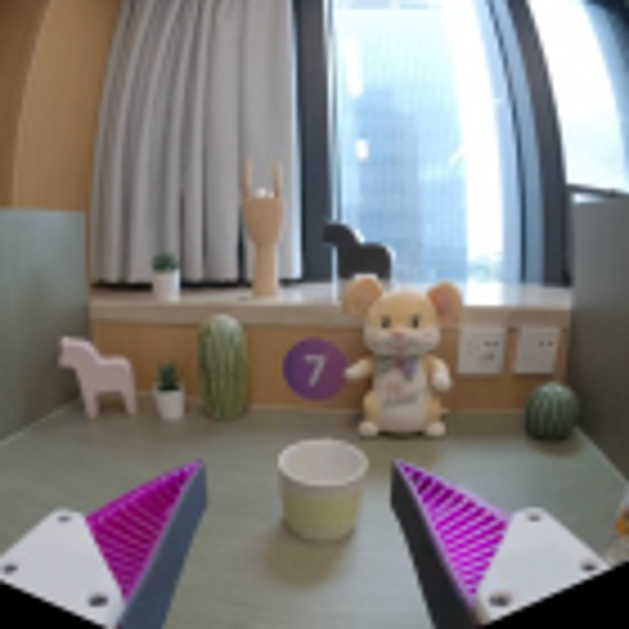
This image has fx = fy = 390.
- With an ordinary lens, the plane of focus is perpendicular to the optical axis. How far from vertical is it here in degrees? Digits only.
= 10
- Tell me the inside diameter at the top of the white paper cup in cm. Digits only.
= 8.8
